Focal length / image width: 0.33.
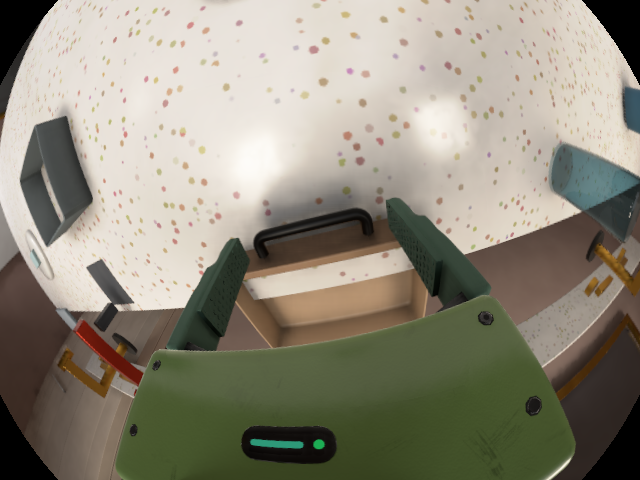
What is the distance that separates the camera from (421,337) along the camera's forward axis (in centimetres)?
4.0

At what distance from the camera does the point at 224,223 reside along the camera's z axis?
0.620 feet

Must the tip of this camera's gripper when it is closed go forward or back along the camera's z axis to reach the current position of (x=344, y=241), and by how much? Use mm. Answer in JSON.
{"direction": "forward", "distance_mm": 23}

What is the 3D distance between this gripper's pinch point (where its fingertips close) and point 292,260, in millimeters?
33

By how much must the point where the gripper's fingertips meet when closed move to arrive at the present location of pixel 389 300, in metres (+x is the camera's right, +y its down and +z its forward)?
(0.099, 0.088, 0.127)

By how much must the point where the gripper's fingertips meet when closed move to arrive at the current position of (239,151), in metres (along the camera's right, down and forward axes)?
(-0.060, -0.066, 0.008)

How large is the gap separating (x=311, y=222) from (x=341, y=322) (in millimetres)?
182

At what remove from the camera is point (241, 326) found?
922 millimetres

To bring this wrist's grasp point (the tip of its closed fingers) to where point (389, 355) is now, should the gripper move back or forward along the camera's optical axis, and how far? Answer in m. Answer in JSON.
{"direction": "back", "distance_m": 0.107}

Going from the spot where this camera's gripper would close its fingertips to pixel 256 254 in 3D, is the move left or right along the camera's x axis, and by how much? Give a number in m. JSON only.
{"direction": "left", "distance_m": 0.053}

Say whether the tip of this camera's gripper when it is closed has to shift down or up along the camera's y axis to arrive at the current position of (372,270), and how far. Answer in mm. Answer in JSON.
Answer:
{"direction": "down", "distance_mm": 37}

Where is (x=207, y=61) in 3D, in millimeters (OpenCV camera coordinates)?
(-89, -141, 111)

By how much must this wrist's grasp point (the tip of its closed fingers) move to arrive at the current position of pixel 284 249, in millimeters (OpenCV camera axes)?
(-26, 14, 37)

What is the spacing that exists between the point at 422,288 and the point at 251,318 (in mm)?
194

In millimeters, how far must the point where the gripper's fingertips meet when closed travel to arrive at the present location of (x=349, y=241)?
35

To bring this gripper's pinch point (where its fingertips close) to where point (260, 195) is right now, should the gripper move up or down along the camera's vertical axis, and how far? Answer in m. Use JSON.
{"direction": "up", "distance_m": 0.033}

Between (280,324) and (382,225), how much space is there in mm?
216

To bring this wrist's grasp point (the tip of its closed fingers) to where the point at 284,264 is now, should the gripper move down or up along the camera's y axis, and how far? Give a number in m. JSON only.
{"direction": "down", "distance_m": 0.024}

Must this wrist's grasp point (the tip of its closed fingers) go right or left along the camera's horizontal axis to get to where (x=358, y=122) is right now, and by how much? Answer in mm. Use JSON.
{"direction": "right", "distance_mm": 34}

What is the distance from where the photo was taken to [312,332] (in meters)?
0.281
